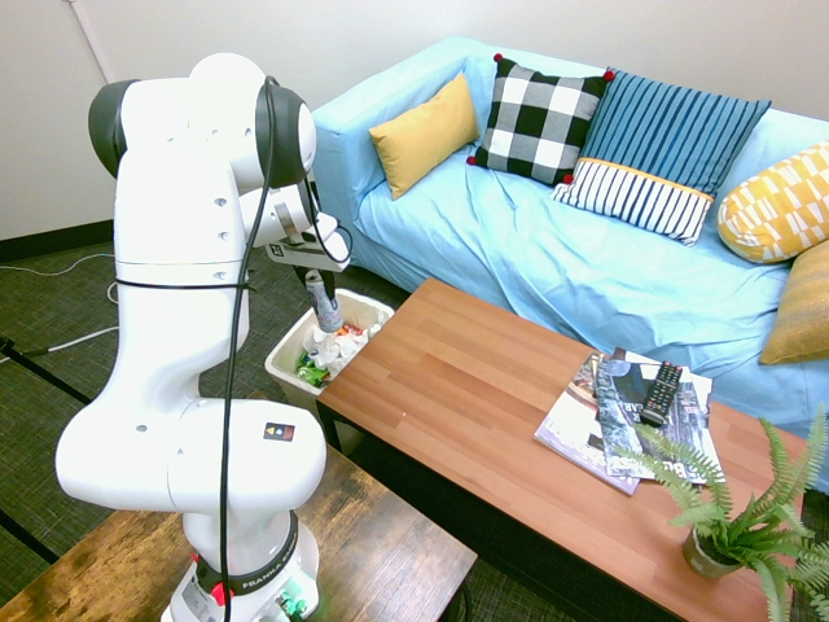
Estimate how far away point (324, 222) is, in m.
1.020
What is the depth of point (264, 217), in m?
0.880
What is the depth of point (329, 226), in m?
1.015
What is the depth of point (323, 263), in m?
1.062
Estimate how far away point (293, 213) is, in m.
0.890
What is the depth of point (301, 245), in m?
1.045
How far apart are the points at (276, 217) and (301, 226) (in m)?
0.046
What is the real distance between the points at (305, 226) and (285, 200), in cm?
5.7
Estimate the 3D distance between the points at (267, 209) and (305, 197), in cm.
6.7
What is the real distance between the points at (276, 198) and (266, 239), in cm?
7.2
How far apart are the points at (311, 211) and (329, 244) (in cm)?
12.0
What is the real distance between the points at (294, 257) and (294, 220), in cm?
20.4
